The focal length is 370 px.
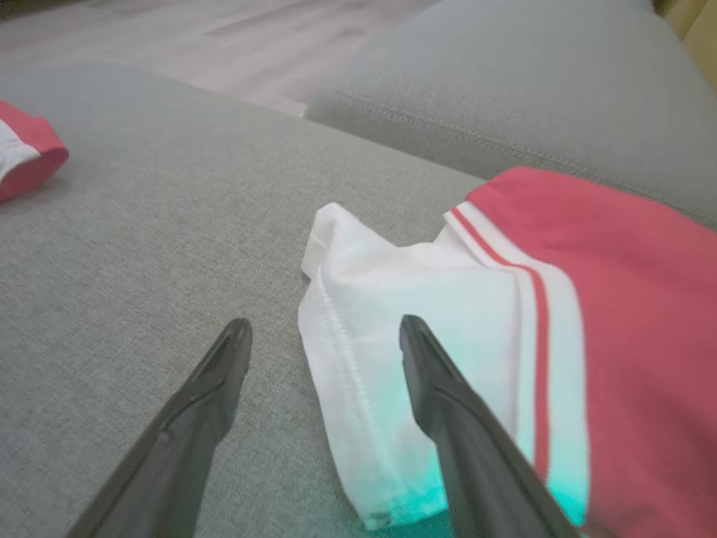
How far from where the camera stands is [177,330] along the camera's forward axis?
146 mm

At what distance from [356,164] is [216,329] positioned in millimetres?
169

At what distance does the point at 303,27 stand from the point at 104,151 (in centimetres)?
183.5

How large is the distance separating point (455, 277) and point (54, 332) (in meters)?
0.163

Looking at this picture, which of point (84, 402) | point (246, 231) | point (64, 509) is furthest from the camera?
point (246, 231)

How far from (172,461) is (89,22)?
84.05 inches

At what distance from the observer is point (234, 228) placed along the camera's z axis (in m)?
0.194

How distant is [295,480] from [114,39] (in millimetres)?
1866

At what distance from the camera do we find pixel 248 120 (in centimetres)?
30.3

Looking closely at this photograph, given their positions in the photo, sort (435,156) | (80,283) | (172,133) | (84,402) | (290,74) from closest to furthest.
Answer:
(84,402)
(80,283)
(172,133)
(435,156)
(290,74)

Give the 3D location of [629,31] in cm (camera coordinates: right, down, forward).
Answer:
(53.6, -47.1, 79.2)

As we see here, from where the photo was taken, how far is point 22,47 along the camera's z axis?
1.272m

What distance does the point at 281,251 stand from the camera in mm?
187

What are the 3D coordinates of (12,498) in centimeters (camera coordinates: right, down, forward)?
(-11.0, 7.3, 9.7)

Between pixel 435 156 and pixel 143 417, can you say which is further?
pixel 435 156

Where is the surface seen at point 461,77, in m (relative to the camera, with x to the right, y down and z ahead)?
(0.123, -0.230, 0.473)

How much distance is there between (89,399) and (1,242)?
11.0cm

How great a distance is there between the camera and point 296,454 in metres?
0.120

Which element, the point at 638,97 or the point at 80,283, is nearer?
the point at 80,283

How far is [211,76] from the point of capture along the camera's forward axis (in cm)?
126.2

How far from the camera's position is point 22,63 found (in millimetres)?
1177

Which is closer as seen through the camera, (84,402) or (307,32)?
(84,402)

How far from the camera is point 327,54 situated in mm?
1536
